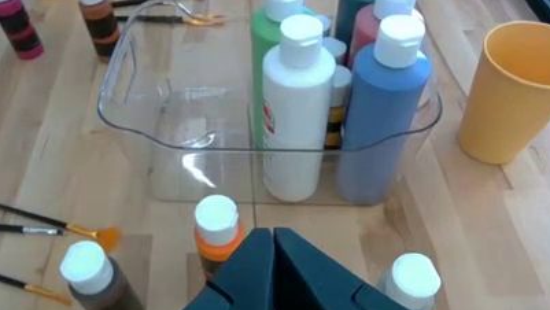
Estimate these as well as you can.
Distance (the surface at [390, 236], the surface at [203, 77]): 10.6 inches.
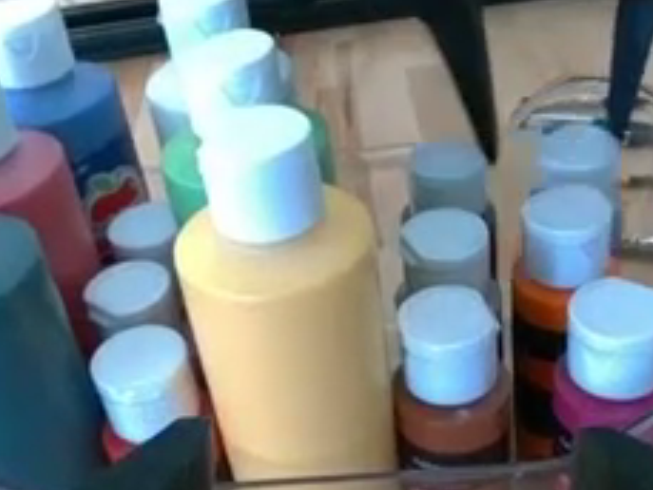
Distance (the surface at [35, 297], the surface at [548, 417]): 5.9 inches.
